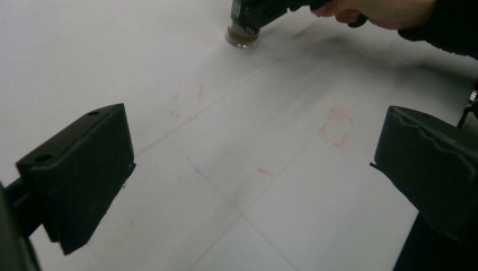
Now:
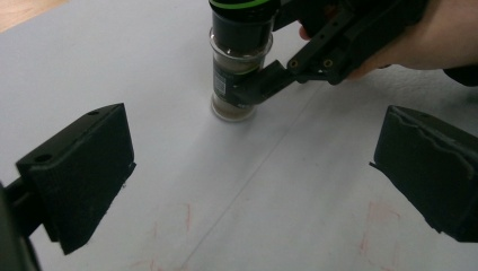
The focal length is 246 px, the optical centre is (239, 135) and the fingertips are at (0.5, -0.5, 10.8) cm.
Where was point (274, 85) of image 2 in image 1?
[274, 7]
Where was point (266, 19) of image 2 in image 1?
out of view
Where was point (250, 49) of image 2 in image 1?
out of view
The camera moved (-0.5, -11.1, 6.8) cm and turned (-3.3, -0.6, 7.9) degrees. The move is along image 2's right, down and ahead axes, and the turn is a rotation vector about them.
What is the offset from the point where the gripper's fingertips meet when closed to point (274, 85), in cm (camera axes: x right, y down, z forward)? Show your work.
In image 1: (274, 7)
Lens distortion: small
Without the rotation = (274, 7) rotated by (3.3, 0.6, -7.9) degrees = (258, -16)
Shift in y = -16 − 85 = -101 px
Pixels from centre = -16 − 135 = -151 px
Depth = (focal length × move down − pixels from centre × move ahead) / shift = (246 × (-11.1) − (-151) × 6.8) / (-101) = (-2730.6 − (-1026.8)) / (-101) = -1703.8 / (-101) = 16.9 cm
Right of the camera = (x − centre x) × depth / focal length = (274 − 239) × 16.9 / 246 = 2.4 cm
Down from the camera = (y − centre y) × depth / focal length = (85 − 135) × 16.9 / 246 = -3.4 cm
Offset = (right, down, depth) − fingertips = (2.4, -3.4, 16.9) − (0.5, -0.5, 10.8) = (1.9, -2.9, 6.1) cm
Between the fingers? no
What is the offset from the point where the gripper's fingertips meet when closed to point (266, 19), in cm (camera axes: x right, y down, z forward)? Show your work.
In image 1: out of view, so can't triangulate
Depth by eye ≈ 13.4 cm
Right of the camera = (x − centre x) × depth / focal length = (266 − 239) × 13.4 / 246 = 1.5 cm
Down from the camera = (y − centre y) × depth / focal length = (19 − 135) × 13.4 / 246 = -6.3 cm
Offset = (right, down, depth) − fingertips = (1.5, -6.3, 13.4) − (0.5, -0.5, 10.8) = (1.0, -5.8, 2.6) cm
Between the fingers? no
